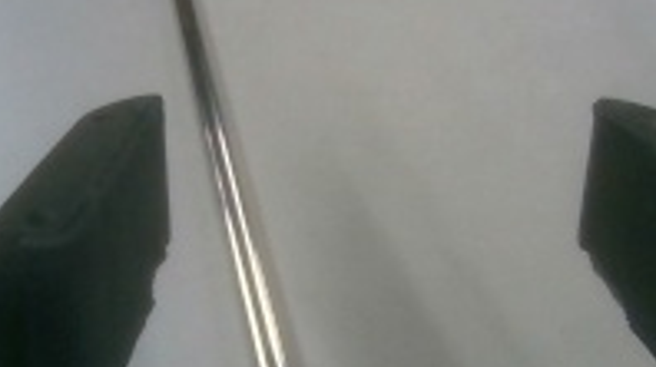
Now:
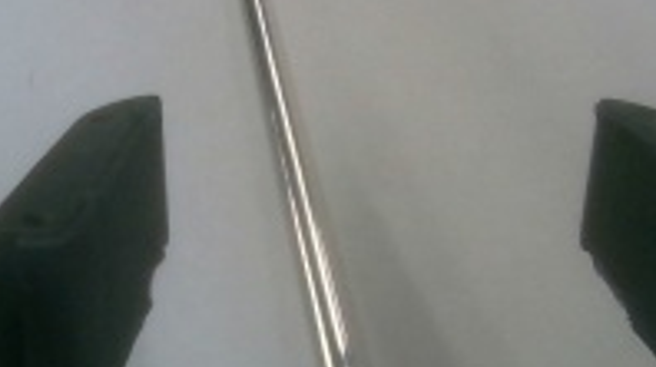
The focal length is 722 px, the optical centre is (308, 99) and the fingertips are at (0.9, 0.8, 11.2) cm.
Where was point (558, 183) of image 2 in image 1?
[496, 189]
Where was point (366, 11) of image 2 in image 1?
[302, 26]
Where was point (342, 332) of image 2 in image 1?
[280, 353]
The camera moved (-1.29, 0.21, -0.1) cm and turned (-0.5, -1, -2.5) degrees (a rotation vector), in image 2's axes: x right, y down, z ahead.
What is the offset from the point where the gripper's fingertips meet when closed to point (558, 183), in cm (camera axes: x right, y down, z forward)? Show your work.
Same point in image 1: (496, 189)
Lens distortion: small
Corrected for the turn = (496, 189) rotated by (0.5, 1, 2.5) degrees = (505, 191)
Disparity in x = 505 - 558 = -53 px
Pixels from centre = 505 - 308 = 197 px
Depth = (focal length · move right - pixels from centre · move ahead) / disparity = (722 · (-1.29) - 197 · (-0.1)) / (-53) = (-931.38 - (-19.7)) / (-53) = -911.68 / (-53) = 17.2 cm
Right of the camera = (x - centre x) · depth / focal length = (558 - 308) · 17.2 / 722 = 6.0 cm
Down from the camera = (y - centre y) · depth / focal length = (183 - 99) · 17.2 / 722 = 2.0 cm
Offset = (right, down, depth) - fingertips = (6.0, 2.0, 17.2) - (0.9, 0.8, 11.2) = (5.1, 1.2, 6.0) cm
If I closed now, would that point be between the fingertips? no
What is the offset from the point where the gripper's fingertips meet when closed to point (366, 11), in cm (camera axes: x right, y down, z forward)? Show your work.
Same point in image 1: (302, 26)
Lens distortion: small
Corrected for the turn = (302, 26) rotated by (0.5, 1, 2.5) degrees = (318, 20)
Disparity in x = 318 - 366 = -48 px
Pixels from centre = 318 - 308 = 10 px
Depth = (focal length · move right - pixels from centre · move ahead) / disparity = (722 · (-1.29) - 10 · (-0.1)) / (-48) = (-931.38 - (-1)) / (-48) = -930.38 / (-48) = 19.4 cm
Right of the camera = (x - centre x) · depth / focal length = (366 - 308) · 19.4 / 722 = 1.6 cm
Down from the camera = (y - centre y) · depth / focal length = (11 - 99) · 19.4 / 722 = -2.4 cm
Offset = (right, down, depth) - fingertips = (1.6, -2.4, 19.4) - (0.9, 0.8, 11.2) = (0.7, -3.2, 8.2) cm
If I closed now, would that point be between the fingertips? no
